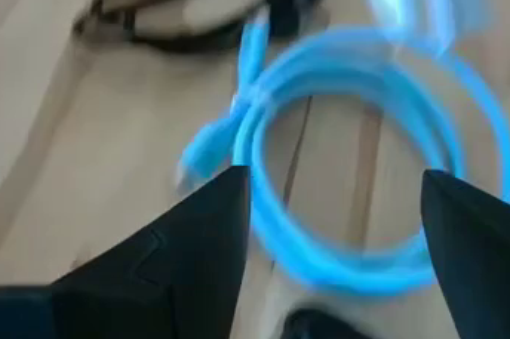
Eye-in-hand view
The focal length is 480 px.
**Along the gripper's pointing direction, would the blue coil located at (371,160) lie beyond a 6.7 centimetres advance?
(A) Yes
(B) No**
A

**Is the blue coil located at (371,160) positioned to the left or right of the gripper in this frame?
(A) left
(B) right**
B

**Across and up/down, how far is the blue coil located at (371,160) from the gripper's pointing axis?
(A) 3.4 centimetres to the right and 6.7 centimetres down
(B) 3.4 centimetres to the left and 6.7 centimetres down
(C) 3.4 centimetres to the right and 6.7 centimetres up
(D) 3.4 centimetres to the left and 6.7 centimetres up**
A

